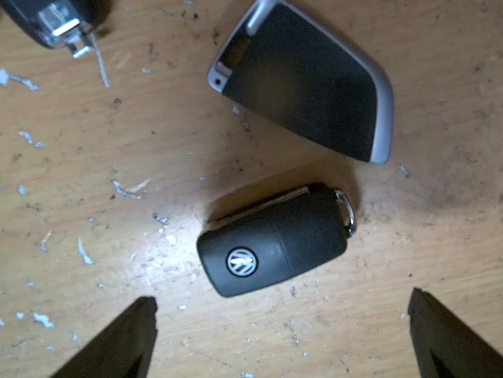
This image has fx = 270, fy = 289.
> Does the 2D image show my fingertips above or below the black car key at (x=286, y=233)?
below
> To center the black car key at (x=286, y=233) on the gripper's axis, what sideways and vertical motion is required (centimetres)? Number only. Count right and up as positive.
(+0.3, +1.2)
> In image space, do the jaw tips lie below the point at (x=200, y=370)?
no
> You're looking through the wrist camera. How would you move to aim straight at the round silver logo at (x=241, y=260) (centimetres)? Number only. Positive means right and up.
(-1.6, +0.1)
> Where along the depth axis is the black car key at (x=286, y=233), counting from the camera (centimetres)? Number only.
11.0
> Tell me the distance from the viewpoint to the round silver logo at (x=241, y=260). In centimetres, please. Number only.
11.2
